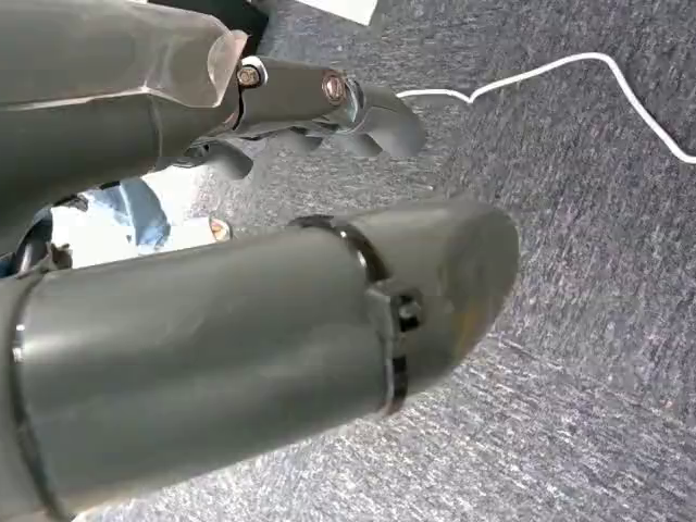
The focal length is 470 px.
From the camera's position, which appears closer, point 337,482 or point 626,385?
point 626,385

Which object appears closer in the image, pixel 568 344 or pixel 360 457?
pixel 568 344

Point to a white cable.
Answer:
[613,66]

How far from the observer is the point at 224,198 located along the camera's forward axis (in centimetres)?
134.1

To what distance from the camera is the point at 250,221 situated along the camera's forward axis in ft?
3.99

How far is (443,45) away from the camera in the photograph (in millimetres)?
885

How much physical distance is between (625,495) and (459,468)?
0.660ft

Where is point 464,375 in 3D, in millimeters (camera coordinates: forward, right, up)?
(701, 168, -167)

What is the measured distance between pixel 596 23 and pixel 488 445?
60.5 centimetres

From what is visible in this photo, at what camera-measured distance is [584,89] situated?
2.229ft

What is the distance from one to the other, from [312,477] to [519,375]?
0.43 metres

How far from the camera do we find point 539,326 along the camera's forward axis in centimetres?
64.3

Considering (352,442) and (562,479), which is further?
(352,442)

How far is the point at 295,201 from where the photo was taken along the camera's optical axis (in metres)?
1.10

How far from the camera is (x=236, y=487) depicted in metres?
1.00

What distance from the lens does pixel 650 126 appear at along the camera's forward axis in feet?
2.00

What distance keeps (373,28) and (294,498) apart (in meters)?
0.98

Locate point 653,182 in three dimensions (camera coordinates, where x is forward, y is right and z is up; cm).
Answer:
(59.3, 36.0, 9.3)
